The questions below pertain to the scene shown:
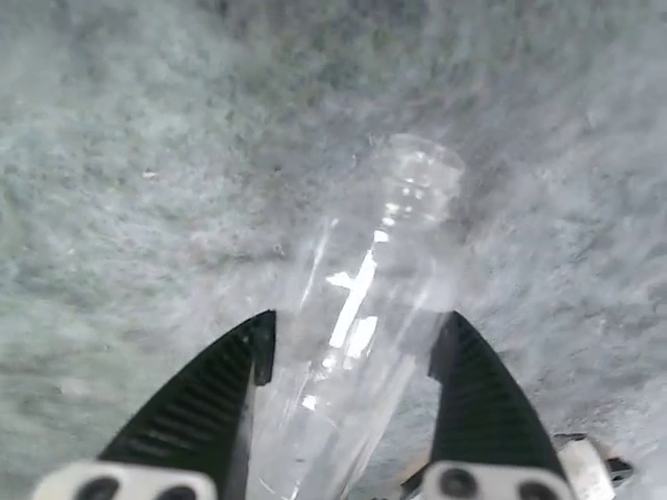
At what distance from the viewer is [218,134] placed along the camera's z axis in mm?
108

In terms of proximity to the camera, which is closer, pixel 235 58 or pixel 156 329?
pixel 235 58

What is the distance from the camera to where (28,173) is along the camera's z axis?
107mm

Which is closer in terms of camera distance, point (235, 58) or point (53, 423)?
point (235, 58)

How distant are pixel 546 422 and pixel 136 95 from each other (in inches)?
8.42

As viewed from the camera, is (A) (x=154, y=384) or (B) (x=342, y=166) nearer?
(B) (x=342, y=166)

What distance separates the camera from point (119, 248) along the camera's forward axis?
0.123 meters

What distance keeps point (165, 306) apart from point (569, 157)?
121mm

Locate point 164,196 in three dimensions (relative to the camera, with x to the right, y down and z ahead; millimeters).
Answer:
(-44, -13, 116)

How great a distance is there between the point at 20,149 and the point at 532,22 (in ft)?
0.379

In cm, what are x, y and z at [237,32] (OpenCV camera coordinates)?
(-2.1, -4.4, 9.5)

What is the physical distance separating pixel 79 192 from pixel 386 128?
7.4cm

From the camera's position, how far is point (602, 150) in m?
0.129

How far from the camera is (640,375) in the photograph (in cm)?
20.6

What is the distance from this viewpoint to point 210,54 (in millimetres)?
97

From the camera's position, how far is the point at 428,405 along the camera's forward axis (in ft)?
0.634

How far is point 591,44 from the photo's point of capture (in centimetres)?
10.9

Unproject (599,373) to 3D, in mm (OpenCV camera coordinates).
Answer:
(108, 52, 199)

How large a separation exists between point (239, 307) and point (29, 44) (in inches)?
3.25

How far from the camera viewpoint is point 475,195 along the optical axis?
0.429 ft

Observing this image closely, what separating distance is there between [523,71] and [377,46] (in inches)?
1.42
